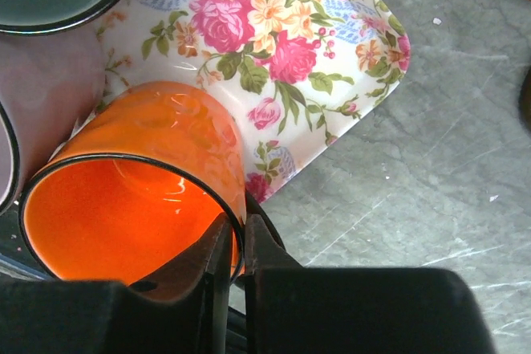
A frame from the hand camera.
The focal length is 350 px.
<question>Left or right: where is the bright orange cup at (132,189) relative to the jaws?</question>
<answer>Should be left.</answer>
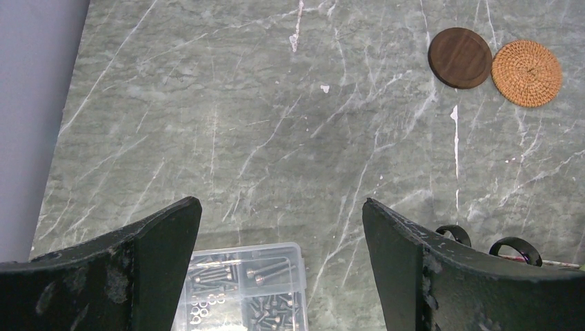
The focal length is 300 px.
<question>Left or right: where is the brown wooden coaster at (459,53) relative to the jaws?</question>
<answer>Should be right.</answer>
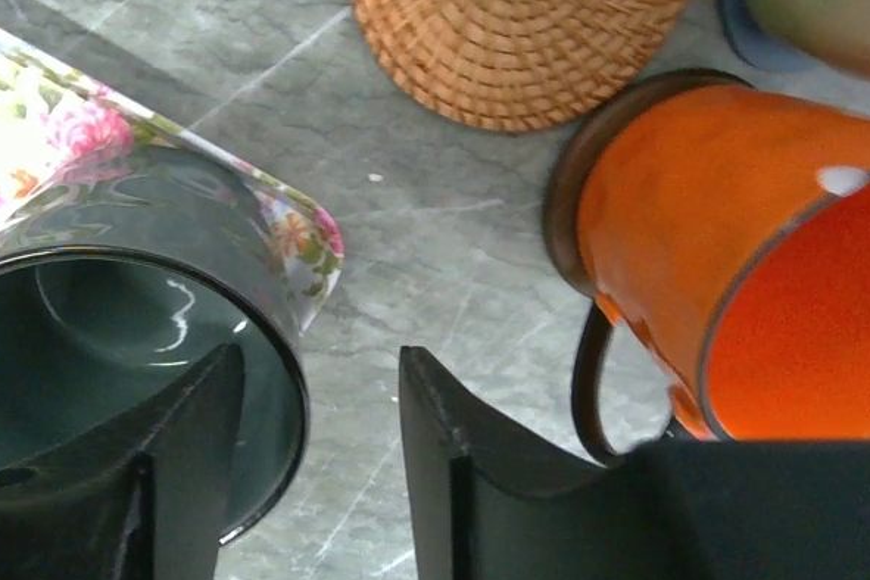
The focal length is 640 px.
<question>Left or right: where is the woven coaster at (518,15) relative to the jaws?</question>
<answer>Should be right.</answer>
